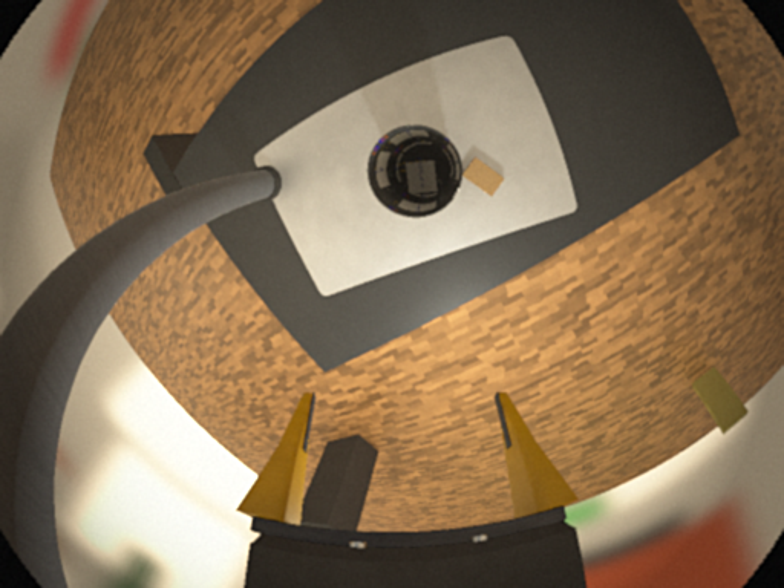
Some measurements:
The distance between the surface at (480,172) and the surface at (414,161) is 13.7cm.
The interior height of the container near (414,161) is 20.4cm.
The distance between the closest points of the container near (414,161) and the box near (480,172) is 1.9cm.
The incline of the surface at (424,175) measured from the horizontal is 0 deg.
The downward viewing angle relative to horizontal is 62 deg.
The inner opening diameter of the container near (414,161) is 13.1cm.
